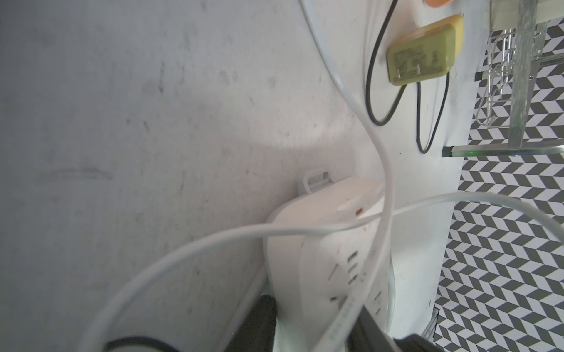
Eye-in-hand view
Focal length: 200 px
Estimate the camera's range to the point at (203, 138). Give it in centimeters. Roughly 7.4cm.
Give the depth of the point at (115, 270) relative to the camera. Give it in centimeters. 6.2cm from the camera.
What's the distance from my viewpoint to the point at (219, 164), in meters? Looks like 0.080m.
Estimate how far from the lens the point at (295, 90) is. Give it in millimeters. 100mm from the camera.
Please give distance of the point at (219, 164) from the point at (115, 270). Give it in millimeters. It's about 46mm.
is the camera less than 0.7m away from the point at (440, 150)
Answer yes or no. Yes.
